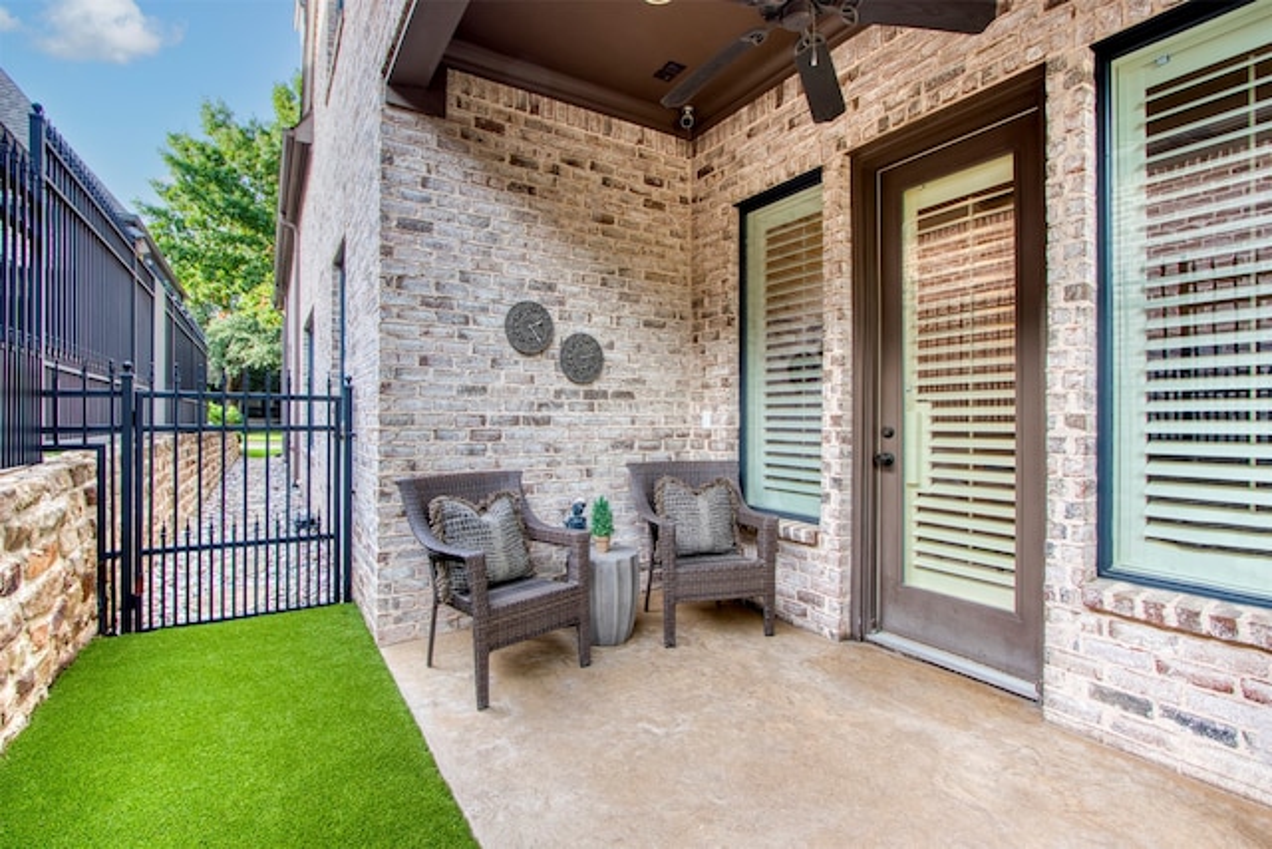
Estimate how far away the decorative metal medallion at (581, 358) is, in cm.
407.8
